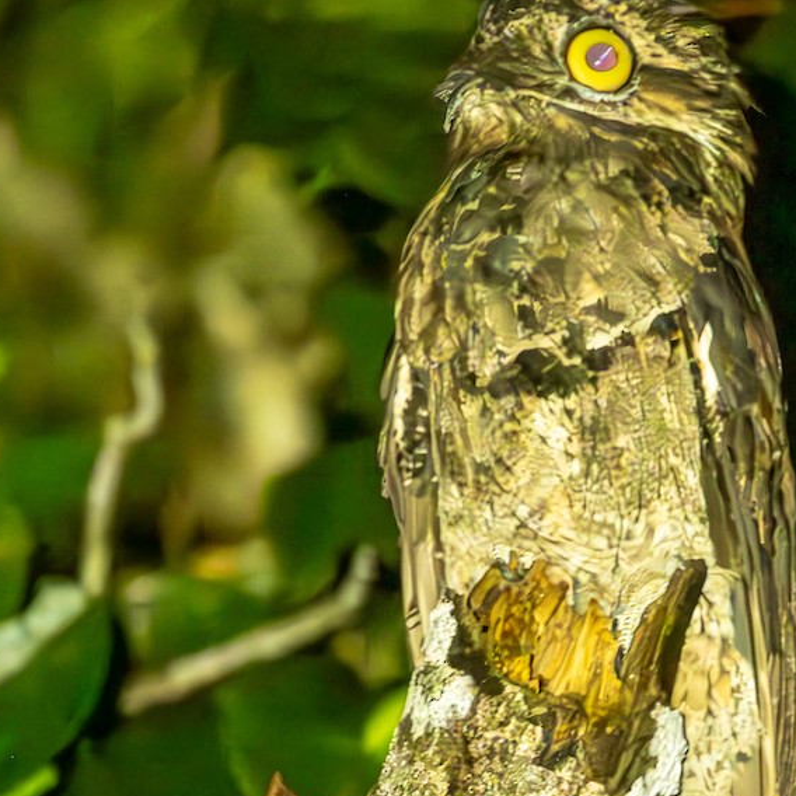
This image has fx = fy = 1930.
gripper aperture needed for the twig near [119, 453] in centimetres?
0.8
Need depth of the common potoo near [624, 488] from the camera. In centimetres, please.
48.8
